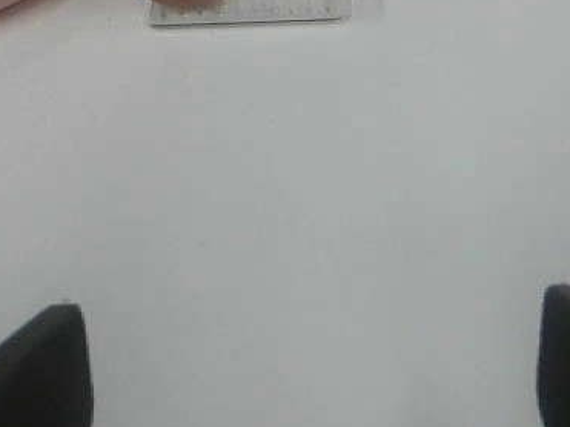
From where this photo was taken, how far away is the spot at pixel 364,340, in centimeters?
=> 33.8 centimeters
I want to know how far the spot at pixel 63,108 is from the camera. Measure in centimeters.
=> 41.9 centimeters
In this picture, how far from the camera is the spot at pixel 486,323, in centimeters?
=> 33.6 centimeters
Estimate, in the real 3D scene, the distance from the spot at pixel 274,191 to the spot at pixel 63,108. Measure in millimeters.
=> 130 millimeters
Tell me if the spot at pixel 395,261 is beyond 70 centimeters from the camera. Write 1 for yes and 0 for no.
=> 0
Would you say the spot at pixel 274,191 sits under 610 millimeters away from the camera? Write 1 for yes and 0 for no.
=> 1
